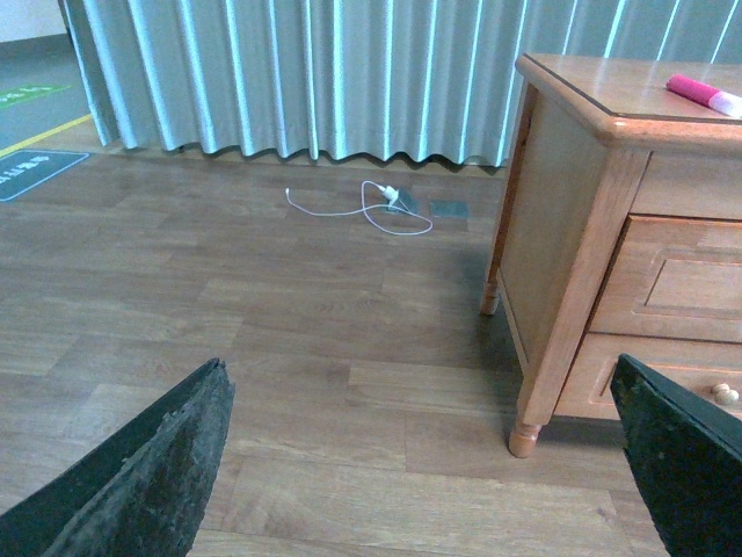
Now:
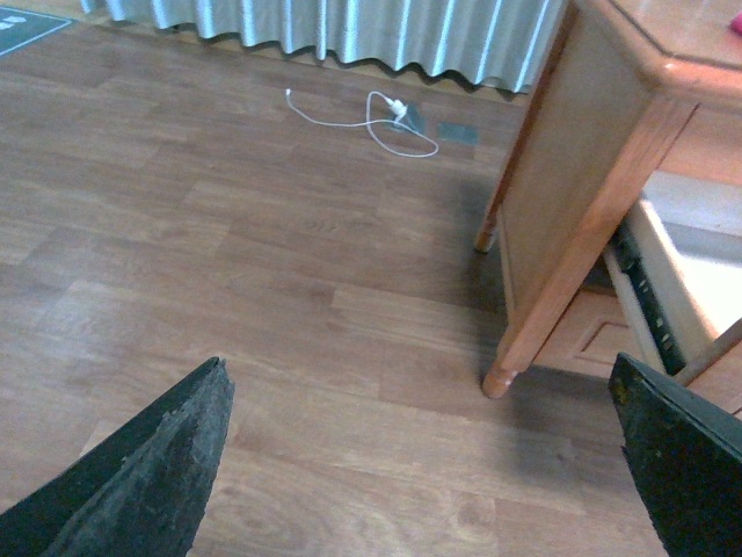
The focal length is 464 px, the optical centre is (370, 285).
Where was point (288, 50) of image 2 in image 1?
[284, 155]
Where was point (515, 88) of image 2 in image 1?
[496, 163]
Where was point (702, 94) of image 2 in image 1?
[652, 143]
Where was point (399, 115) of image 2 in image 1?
[392, 199]
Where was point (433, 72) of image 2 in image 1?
[418, 158]
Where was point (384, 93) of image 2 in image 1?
[376, 181]
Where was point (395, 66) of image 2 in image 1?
[384, 157]
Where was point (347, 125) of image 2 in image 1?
[345, 214]
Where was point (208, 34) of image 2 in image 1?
[211, 150]
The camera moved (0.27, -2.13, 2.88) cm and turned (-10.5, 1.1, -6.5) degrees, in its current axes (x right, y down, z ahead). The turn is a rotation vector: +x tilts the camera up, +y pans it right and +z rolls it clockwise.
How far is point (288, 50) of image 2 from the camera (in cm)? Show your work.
In image 1: (284, 155)
Lens distortion: small
Without the rotation = (284, 155) rotated by (10.5, -1.1, 6.5) degrees = (290, 46)
Shift in y = 46 − 50 = -4 px, too small to triangulate
Depth by eye ≈ 152.2 cm
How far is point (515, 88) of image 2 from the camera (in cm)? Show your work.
In image 1: (496, 163)
Lens distortion: small
Without the rotation = (496, 163) rotated by (10.5, -1.1, 6.5) degrees = (513, 84)
Shift in y = 84 − 88 = -4 px, too small to triangulate
Depth by eye ≈ 154.4 cm
